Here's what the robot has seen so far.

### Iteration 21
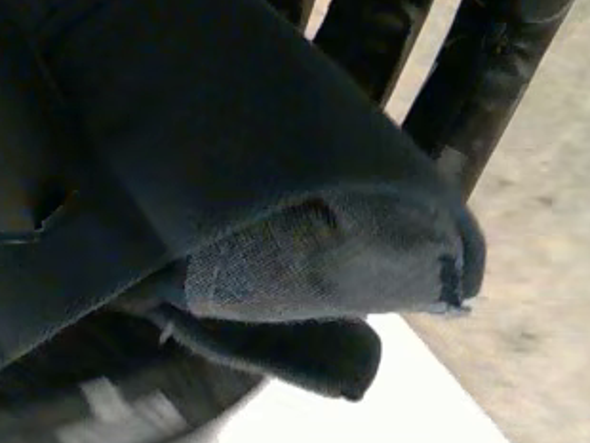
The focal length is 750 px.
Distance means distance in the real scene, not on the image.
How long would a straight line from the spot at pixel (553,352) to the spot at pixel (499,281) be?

7.4 centimetres


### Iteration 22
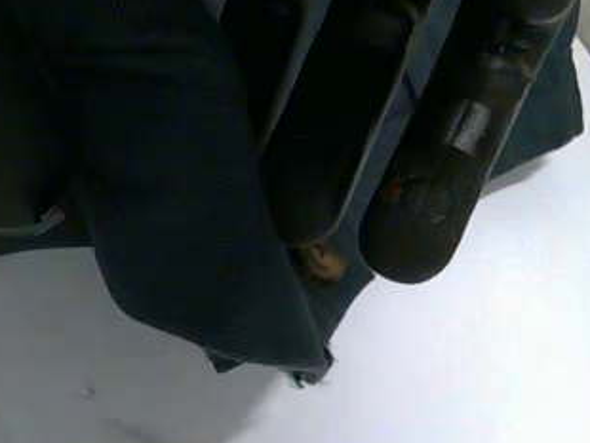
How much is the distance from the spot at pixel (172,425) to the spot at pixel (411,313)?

11.2 centimetres

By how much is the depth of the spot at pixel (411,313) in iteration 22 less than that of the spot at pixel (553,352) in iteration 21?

42.3 centimetres

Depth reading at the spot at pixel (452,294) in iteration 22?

28.1 centimetres

